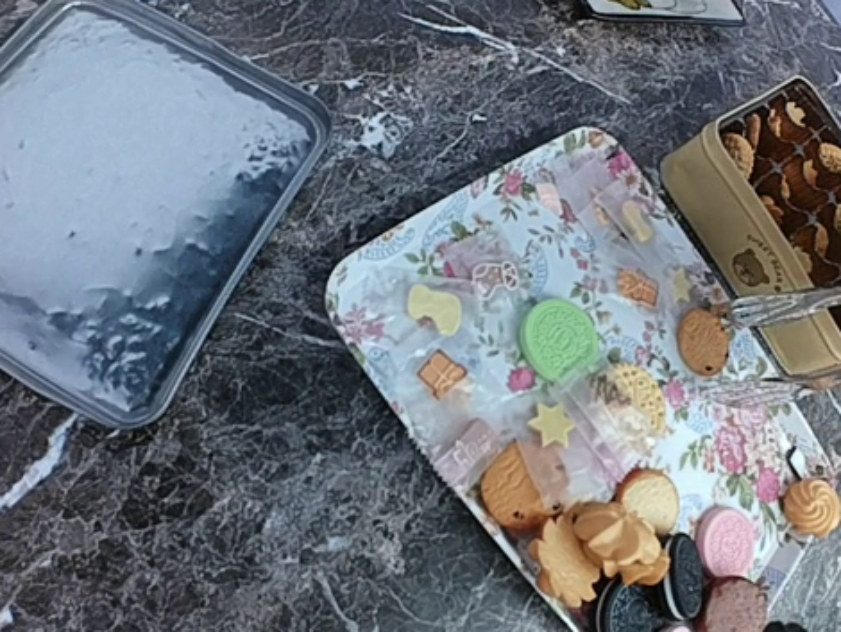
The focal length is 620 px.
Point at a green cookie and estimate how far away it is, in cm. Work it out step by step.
Location: (555, 333)
Endpoints: (541, 302), (572, 368)
Size in the image = √((572 - 541)² + (368 - 302)²) = 73 px
Actual size ≈ 3.7 cm
Depth = focal length · actual size / size in the image = 620 · 3.7 / 73 = 31.4 cm
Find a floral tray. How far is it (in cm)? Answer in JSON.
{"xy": [723, 457], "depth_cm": 34.8}
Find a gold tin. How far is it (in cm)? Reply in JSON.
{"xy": [750, 244], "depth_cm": 36.7}
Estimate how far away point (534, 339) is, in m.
0.300
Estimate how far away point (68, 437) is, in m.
0.204
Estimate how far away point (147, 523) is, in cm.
21.2
